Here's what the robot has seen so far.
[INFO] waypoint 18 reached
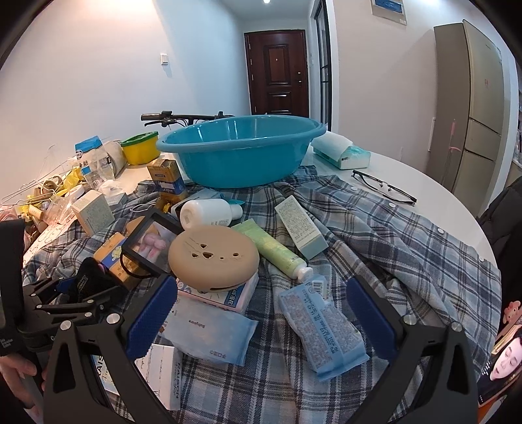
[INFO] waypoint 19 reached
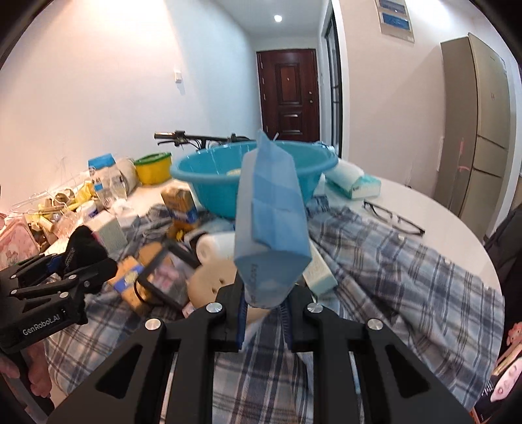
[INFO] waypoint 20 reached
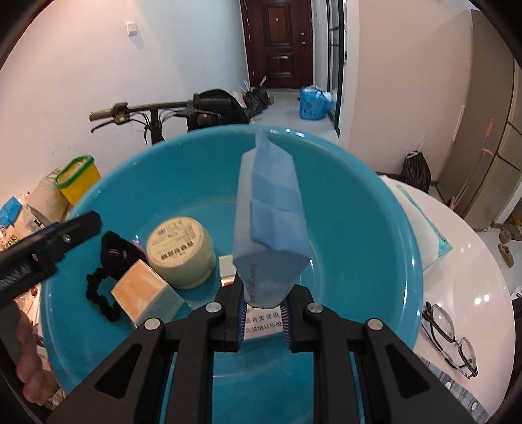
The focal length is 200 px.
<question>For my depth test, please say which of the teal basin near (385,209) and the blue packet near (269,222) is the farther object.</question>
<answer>The teal basin</answer>
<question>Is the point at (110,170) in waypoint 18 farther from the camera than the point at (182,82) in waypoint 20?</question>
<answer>No</answer>
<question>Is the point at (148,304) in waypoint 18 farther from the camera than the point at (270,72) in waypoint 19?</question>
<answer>No</answer>
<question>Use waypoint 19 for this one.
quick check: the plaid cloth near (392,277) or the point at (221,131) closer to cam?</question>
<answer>The plaid cloth near (392,277)</answer>
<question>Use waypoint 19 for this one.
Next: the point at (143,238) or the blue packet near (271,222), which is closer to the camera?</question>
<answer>The blue packet near (271,222)</answer>
